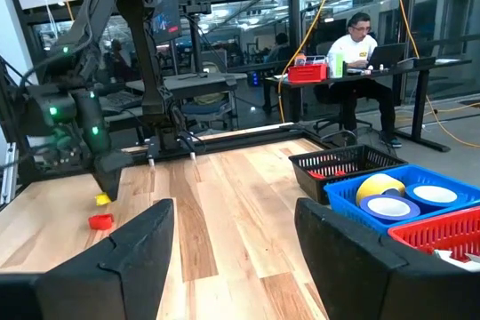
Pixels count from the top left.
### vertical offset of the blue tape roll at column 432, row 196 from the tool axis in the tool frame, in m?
0.107 m down

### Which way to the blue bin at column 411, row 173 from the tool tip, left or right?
right

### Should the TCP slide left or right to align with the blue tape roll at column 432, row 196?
right

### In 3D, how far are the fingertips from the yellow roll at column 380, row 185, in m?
around 0.345 m

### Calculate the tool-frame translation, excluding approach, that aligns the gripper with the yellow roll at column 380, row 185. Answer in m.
0.214 m right / 0.107 m down

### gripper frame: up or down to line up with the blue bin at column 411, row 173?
down

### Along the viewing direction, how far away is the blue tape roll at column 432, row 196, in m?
around 0.348 m

